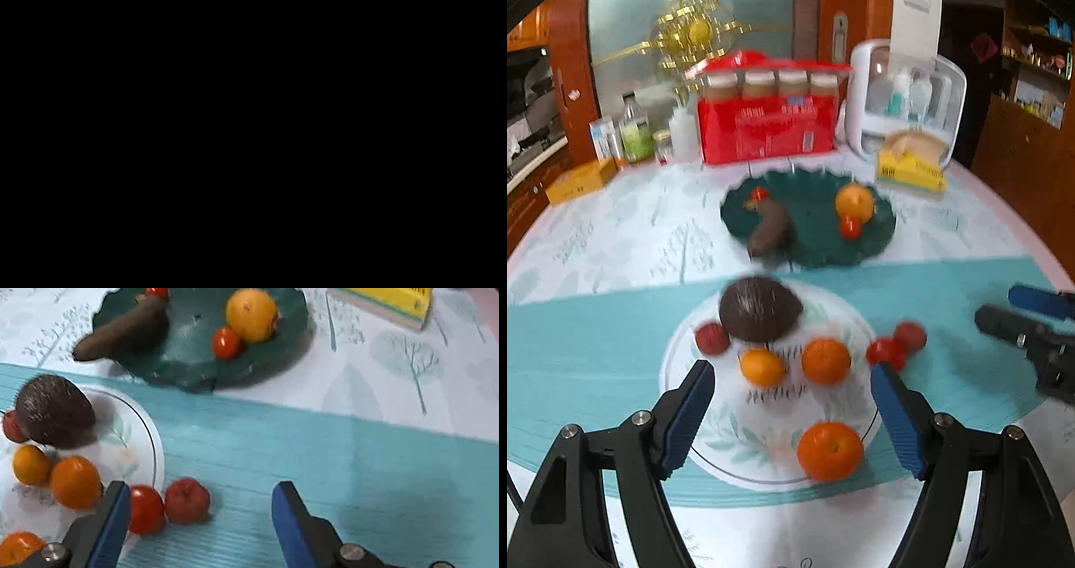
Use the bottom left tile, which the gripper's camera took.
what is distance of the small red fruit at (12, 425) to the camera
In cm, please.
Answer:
About 26.5 cm.
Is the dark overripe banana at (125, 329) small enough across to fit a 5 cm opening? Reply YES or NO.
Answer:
YES.
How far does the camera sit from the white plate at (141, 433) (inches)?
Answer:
About 10.9 in.
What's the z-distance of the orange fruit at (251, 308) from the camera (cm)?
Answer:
About 30.5 cm.
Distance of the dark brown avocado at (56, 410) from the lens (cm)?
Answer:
About 24.4 cm.
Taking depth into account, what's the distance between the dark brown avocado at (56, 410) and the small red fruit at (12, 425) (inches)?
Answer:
About 2.4 in.
